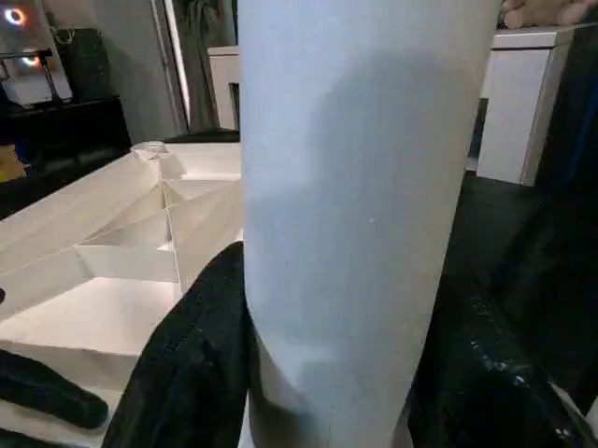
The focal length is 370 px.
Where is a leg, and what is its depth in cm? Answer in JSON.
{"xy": [355, 187], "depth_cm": 5.5}
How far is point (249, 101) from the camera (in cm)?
6.0
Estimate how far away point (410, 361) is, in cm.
7.4
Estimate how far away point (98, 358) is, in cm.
22.8
